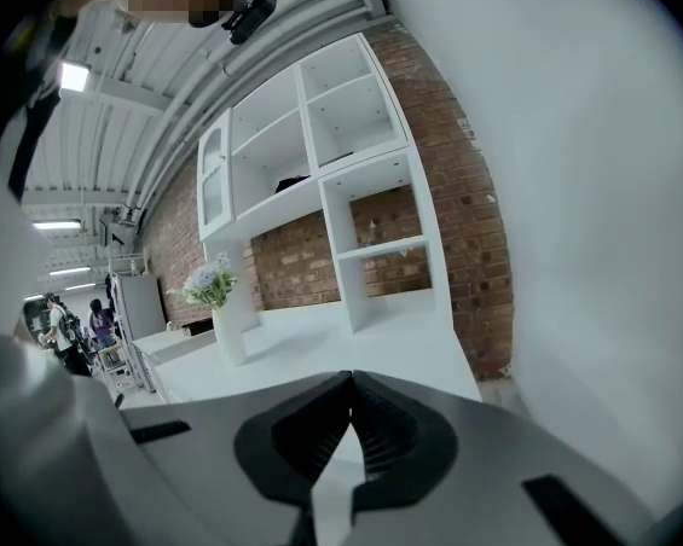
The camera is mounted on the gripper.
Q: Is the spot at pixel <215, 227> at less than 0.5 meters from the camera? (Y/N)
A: N
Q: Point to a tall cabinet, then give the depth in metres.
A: <215, 167>, 0.698 meters
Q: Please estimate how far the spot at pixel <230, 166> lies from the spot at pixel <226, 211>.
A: 0.213 meters
